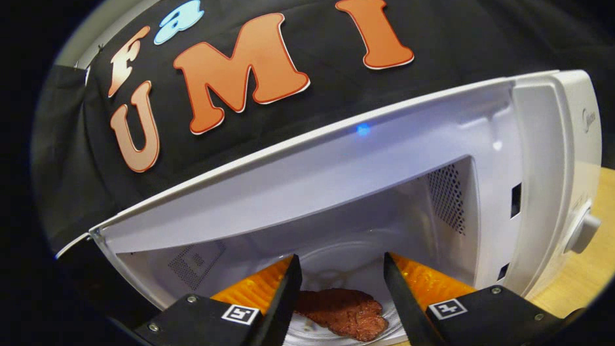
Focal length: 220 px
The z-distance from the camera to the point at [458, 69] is 17 inches.
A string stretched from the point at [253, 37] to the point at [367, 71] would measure 13 inches.
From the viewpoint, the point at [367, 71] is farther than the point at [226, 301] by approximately 15 inches.
